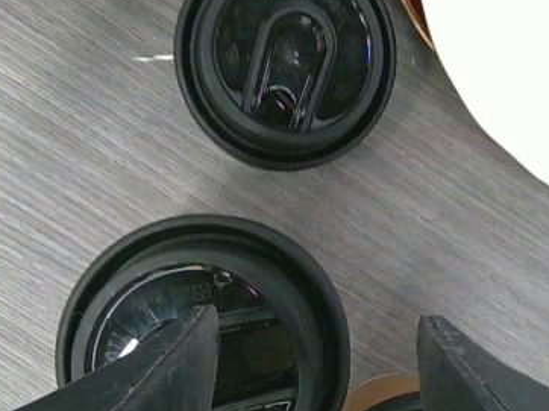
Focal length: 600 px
Looking at this photo, would you say the point at (452, 395) is nearer to the camera than the point at (546, 205)? Yes or no?
Answer:
yes
distance camera the point at (9, 243)
(in centimetres) Number only.
Answer:
27.6
is the camera less than 40cm away from the point at (390, 87)
Yes or no?
Answer:
yes
How far does the point at (9, 243) sit from the point at (37, 282) in centimetres? Number only.
Answer:
2.1
Depth of the point at (545, 343) from the viewer in centimetres? Number only.
Answer:
26.3
